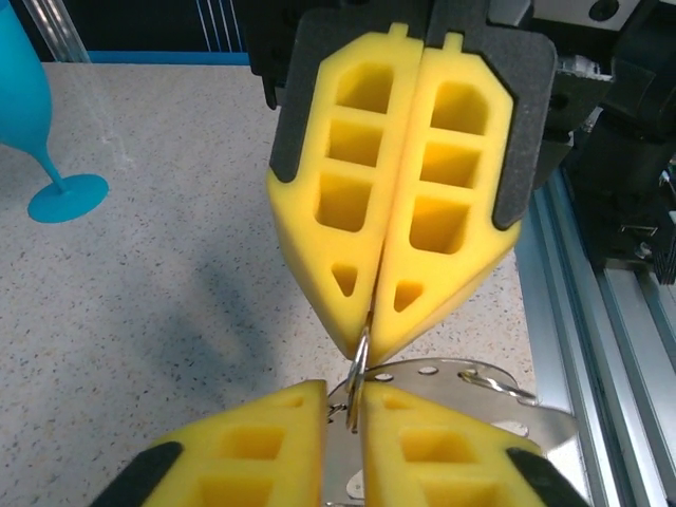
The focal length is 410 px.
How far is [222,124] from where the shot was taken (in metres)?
0.491

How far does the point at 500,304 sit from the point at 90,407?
11.13 inches

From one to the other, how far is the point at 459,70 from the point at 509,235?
0.110 ft

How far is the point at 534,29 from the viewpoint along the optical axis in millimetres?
104

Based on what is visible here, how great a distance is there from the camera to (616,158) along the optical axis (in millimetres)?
328

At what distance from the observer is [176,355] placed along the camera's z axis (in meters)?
0.281

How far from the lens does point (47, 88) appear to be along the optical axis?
0.338 meters

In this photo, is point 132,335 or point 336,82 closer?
point 336,82

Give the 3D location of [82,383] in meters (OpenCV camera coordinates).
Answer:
(-0.169, 0.087, 0.270)

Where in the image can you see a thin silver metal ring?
(361, 354)

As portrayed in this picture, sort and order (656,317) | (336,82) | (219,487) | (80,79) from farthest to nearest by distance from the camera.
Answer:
(80,79), (656,317), (336,82), (219,487)

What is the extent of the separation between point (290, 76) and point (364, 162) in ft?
0.074

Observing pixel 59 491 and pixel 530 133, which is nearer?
pixel 530 133

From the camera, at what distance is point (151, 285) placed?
0.325 metres

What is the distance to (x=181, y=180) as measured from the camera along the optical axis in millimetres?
419

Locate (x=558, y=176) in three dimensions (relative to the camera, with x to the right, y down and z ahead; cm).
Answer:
(20.9, -7.2, 38.7)

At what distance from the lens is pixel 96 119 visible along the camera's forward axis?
1.701ft

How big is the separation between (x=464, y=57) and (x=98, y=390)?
290 millimetres
